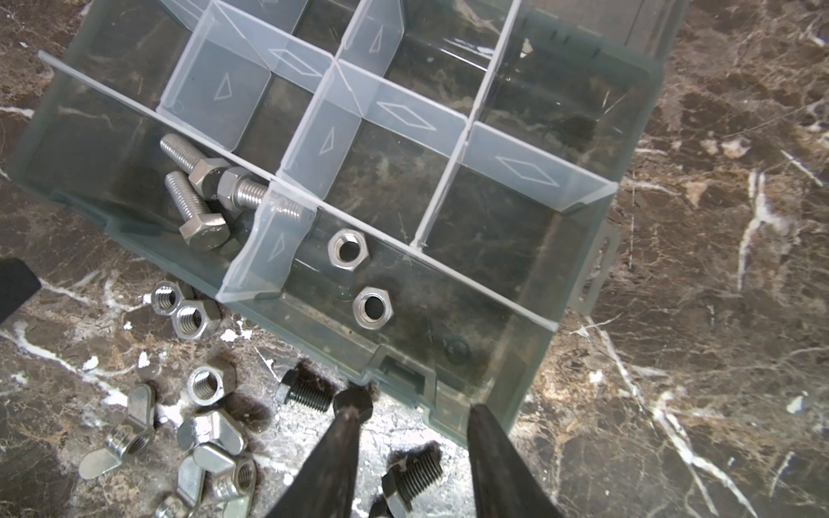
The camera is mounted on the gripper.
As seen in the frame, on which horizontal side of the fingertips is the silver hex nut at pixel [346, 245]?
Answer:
left
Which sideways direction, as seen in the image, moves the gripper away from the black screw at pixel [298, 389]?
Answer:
right
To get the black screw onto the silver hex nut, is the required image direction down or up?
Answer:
up
